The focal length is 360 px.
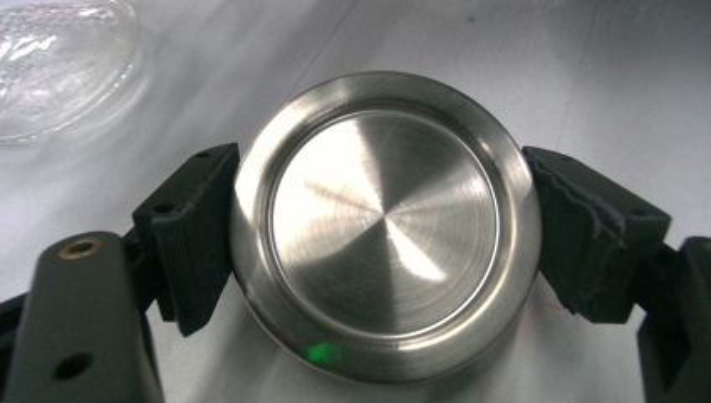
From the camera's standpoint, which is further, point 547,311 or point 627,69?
point 627,69

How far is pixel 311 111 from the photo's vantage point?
9.1 centimetres

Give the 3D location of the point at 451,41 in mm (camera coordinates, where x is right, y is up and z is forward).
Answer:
(37, 60, 136)

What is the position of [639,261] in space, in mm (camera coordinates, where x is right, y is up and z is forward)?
(55, -12, 69)

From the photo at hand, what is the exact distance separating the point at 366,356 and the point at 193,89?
0.363ft

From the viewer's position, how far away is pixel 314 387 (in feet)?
0.30

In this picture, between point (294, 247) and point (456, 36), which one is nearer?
point (294, 247)

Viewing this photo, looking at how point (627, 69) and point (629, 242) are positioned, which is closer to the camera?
point (629, 242)

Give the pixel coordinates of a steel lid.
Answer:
(386, 222)

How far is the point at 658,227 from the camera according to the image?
0.217 ft

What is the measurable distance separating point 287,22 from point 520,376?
14.4 centimetres

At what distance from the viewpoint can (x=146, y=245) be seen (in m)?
0.07

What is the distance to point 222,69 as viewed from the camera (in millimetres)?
135

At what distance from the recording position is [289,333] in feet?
0.25

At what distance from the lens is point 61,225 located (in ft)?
0.36

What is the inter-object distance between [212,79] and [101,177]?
5.0 centimetres

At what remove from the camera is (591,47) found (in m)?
0.13

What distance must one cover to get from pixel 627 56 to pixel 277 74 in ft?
0.42
